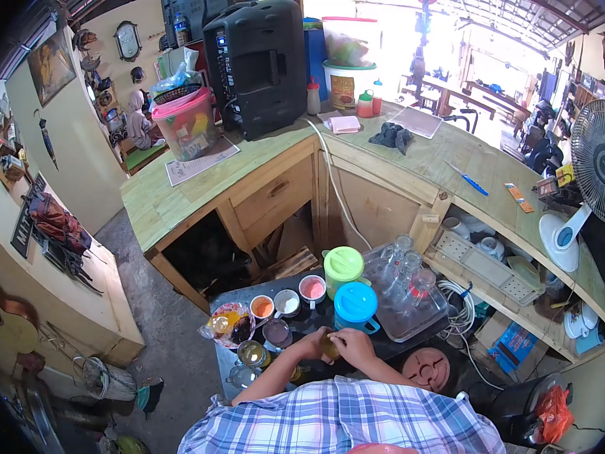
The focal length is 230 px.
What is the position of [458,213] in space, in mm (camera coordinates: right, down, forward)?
(714, -59, 901)

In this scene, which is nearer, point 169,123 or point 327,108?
point 169,123

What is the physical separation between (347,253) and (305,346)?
0.890ft

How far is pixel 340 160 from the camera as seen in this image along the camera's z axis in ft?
3.02

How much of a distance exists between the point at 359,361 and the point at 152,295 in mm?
1980

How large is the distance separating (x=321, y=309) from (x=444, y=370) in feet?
2.75

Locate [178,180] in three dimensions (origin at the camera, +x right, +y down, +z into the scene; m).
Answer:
(-0.476, -0.173, 0.786)

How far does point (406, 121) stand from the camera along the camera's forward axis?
3.104 ft

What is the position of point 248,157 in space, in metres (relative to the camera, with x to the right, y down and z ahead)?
(-0.200, -0.252, 0.818)

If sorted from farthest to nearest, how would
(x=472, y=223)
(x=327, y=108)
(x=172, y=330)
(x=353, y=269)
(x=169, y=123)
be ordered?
1. (x=172, y=330)
2. (x=327, y=108)
3. (x=472, y=223)
4. (x=169, y=123)
5. (x=353, y=269)

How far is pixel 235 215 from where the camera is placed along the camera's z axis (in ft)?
2.68

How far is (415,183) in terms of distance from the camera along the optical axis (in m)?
0.72

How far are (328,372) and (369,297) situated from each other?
0.980 ft

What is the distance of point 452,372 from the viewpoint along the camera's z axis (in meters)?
1.19

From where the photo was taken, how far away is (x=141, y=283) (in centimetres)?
182.1

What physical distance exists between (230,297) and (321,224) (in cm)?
71.0

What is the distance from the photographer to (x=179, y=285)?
731 millimetres

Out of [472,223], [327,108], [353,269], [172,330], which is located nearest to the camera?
[353,269]

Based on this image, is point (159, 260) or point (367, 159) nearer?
point (159, 260)

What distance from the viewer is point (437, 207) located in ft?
2.29

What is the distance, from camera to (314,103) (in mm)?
972

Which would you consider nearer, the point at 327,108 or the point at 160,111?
the point at 160,111

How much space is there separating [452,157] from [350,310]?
27.69 inches
